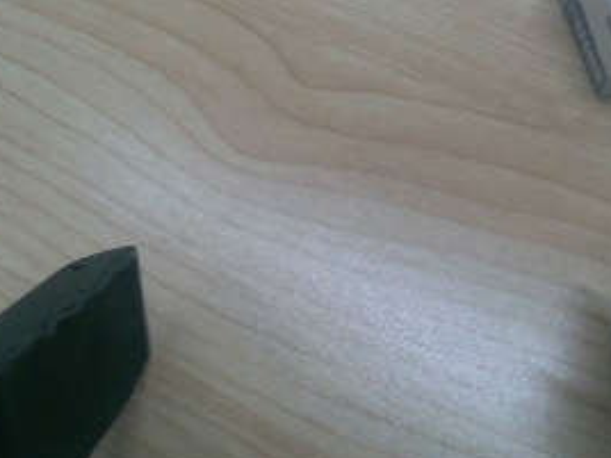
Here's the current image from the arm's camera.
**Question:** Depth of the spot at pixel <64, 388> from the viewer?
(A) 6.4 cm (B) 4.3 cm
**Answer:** A

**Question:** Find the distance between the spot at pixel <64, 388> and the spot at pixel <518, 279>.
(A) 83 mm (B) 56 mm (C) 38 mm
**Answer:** A

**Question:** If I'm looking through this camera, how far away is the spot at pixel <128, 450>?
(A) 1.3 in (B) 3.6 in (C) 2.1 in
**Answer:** B

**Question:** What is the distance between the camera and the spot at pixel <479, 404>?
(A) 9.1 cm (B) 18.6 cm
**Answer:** A

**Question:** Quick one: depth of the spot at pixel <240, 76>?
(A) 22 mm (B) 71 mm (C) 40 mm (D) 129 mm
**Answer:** D

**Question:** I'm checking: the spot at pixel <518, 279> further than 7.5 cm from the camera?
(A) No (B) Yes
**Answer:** B

